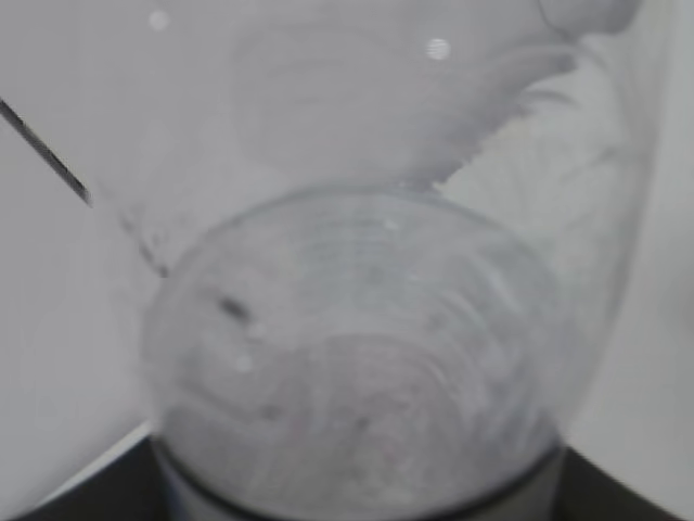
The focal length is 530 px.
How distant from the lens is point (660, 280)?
24.1 centimetres

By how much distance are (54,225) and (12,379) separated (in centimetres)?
11.2

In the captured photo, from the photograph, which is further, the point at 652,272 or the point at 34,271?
the point at 34,271

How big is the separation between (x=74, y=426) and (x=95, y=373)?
0.139 ft

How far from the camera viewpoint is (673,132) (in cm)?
31.2

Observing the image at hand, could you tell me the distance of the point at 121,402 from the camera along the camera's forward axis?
39.9cm

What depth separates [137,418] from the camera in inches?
16.03

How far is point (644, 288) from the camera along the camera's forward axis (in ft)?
0.797

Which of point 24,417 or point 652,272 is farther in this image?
point 24,417

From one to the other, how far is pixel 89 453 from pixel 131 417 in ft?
0.126

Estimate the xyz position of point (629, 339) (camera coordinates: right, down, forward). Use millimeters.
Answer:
(122, 42, 232)

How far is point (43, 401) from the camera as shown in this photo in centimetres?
37.9

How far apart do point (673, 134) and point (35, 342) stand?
0.426 metres

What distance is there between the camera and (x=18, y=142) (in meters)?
0.334

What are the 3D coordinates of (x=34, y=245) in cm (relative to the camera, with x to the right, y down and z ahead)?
(-20.4, 0.2, 35.1)

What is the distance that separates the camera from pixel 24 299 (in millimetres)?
358

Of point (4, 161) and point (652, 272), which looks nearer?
point (652, 272)

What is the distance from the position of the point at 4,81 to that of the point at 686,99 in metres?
0.409

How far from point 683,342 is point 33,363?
38.5 cm

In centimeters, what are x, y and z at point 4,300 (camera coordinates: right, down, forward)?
(-22.5, 3.8, 35.3)

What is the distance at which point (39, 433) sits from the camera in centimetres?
38.4
